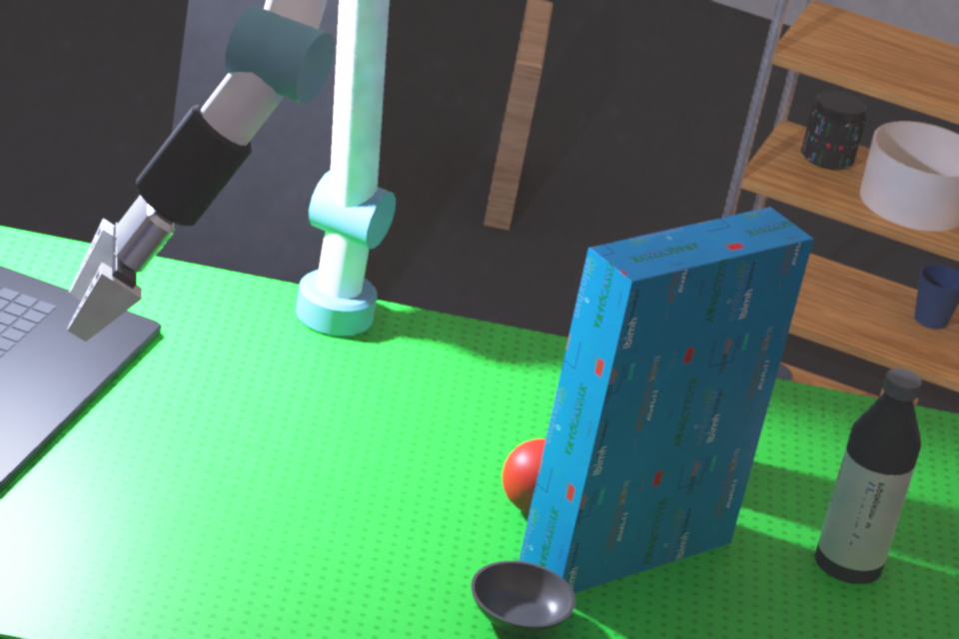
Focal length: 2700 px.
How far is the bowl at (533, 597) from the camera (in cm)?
224.1
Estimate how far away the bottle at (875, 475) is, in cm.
224.4
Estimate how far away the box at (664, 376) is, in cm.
233.1
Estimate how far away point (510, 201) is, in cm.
466.5
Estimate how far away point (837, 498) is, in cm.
230.9
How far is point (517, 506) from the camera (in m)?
2.318
